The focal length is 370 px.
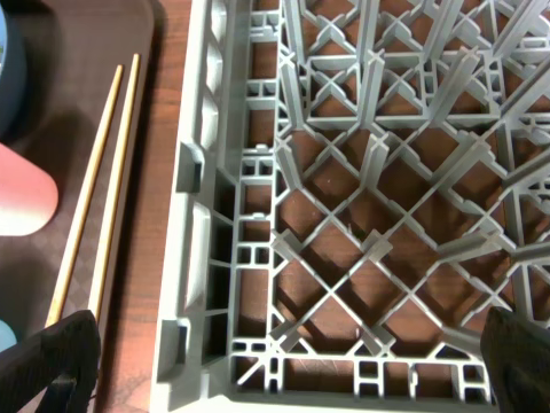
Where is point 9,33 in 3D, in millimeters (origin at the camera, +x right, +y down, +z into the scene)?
(-215, -140, 311)

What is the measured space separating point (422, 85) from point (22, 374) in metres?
0.29

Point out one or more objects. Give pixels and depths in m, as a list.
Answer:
- rack wall (194, 207): 0.213 m
- chopsticks (110, 195): 0.308 m

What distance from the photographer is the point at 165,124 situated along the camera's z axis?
0.33 meters

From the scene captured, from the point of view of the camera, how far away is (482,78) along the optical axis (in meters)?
0.28

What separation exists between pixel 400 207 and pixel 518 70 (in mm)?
147

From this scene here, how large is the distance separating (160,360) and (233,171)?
137 millimetres

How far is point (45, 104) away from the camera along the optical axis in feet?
1.14

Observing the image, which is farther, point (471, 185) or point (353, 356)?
point (471, 185)

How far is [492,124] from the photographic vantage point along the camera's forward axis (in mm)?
274

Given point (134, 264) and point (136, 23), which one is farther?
point (136, 23)

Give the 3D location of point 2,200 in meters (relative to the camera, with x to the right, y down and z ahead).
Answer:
(-0.184, -0.004, 0.259)

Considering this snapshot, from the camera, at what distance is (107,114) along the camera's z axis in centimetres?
32.8

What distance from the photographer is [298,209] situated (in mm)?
291

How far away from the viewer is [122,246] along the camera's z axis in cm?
30.9

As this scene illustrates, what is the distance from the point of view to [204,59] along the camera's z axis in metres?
0.23

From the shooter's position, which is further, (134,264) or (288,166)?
(134,264)

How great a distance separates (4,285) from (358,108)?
319 mm
